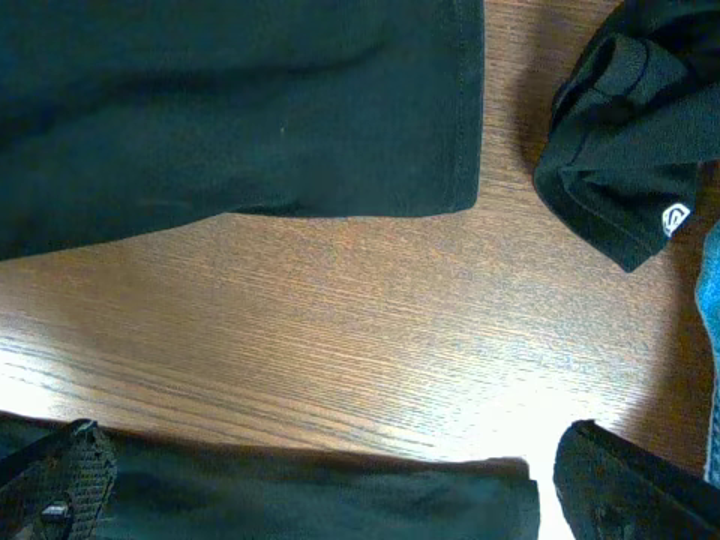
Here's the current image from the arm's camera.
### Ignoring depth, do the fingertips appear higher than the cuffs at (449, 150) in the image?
no

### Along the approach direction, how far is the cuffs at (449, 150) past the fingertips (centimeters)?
18.2

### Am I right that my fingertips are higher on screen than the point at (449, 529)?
yes

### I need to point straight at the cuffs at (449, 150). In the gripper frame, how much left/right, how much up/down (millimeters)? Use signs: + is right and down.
[59, -22]

